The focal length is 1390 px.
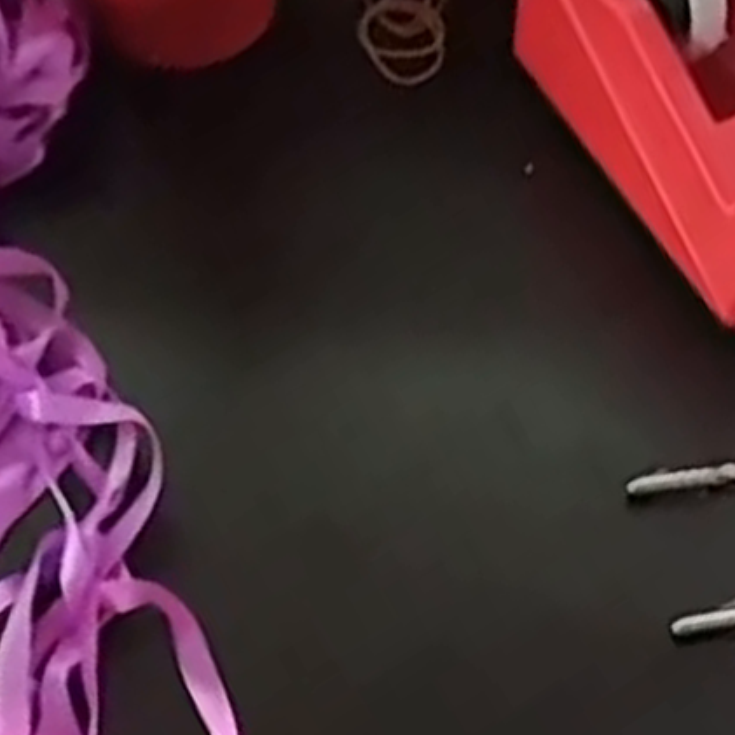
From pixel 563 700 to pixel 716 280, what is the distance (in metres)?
0.166

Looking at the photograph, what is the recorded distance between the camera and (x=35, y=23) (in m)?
0.534

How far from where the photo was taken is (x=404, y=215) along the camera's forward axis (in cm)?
60.7

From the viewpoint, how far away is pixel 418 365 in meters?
0.597

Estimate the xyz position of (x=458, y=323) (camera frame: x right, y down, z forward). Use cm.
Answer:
(3.8, -1.7, 58.7)

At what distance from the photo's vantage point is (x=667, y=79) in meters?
0.465

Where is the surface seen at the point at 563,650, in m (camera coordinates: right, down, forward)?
(0.074, 0.106, 0.511)

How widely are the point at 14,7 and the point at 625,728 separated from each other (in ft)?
1.146

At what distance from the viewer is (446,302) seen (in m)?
0.593

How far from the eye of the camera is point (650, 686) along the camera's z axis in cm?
49.0

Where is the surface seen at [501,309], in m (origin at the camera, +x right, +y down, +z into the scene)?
(0.055, -0.023, 0.573)

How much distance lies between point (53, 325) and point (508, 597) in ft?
0.641

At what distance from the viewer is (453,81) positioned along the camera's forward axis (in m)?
0.581

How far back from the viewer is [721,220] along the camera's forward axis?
0.455 meters

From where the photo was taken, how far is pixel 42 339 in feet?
1.546
